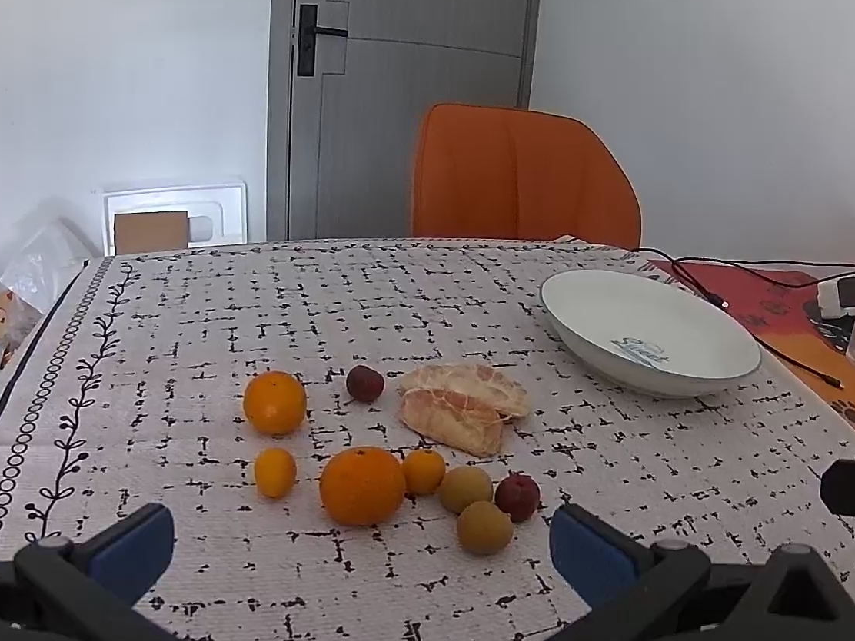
Seen from the camera, in which direction would pushing the big round orange at [364, 479] sideways never bring it nearer to the small dark red-brown fruit at [517, 493]: left or right? -> left
Pushing the shallow white ceramic bowl at [646, 333] leftward: does that bring it nearer the image centre? -> yes
